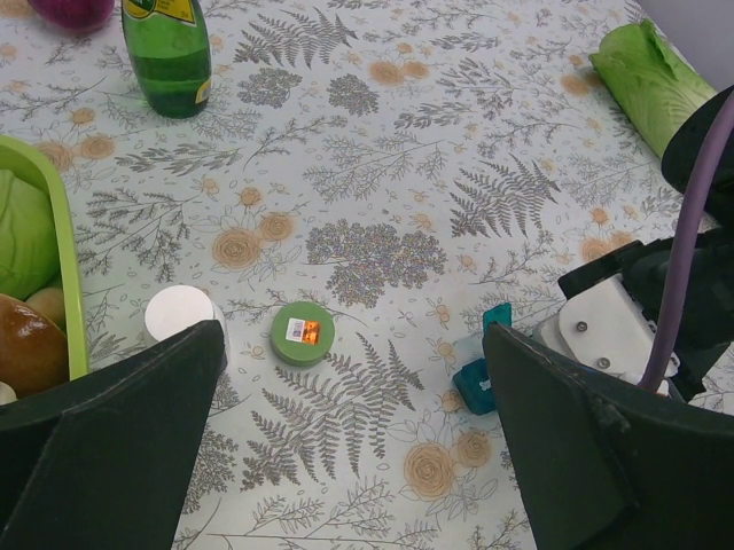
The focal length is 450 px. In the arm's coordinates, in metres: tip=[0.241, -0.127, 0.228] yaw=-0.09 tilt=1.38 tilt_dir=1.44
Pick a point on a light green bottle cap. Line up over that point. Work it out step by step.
Light green bottle cap: at (302, 331)
Spot straight below the gripper: (291, 436)
Gap right in the picture ≈ 0.000 m
Gap up in the picture ≈ 0.074 m
Picture right, in the arm's axes = (cos(yaw), sin(yaw)) = (cos(-0.09), sin(-0.09)) = (0.996, -0.090)
Picture up, in the arm's axes = (-sin(yaw), cos(yaw)) = (0.090, 0.996)
Move = gap right · picture right + gap up · picture up = 0.000 · (0.996, -0.090) + 0.074 · (0.090, 0.996) = (0.007, 0.074) m
Goal = tip + move = (0.241, -0.127) + (0.007, 0.074) = (0.248, -0.053) m
Distance to move = √(0.007² + 0.074²) = 0.074 m
Lined up already (within 0.02 m)? 0.074 ≥ 0.02, so no
